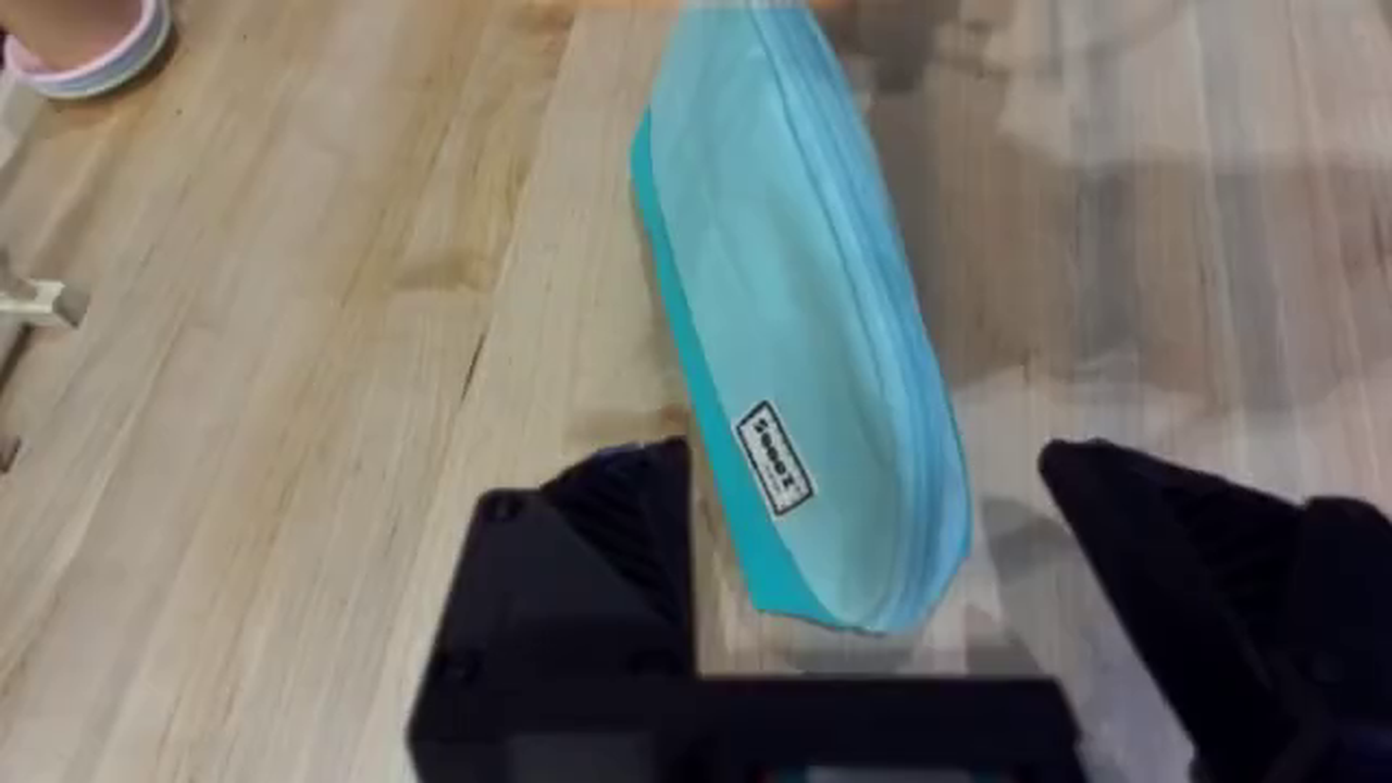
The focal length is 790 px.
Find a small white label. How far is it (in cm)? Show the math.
Pixel: (786, 481)
Edges: (751, 415), (797, 506)
Apparent size = sqrt((797 - 751)^2 + (506 - 415)^2) = 102 px
Real size: about 3.0 cm
Depth = focal length * real size / apparent size = 790 * 3.0 / 102 = 23.2 cm
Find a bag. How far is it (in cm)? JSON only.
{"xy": [810, 366], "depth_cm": 21.1}
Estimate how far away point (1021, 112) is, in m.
0.336
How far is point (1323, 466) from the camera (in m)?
0.263
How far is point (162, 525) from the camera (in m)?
0.305
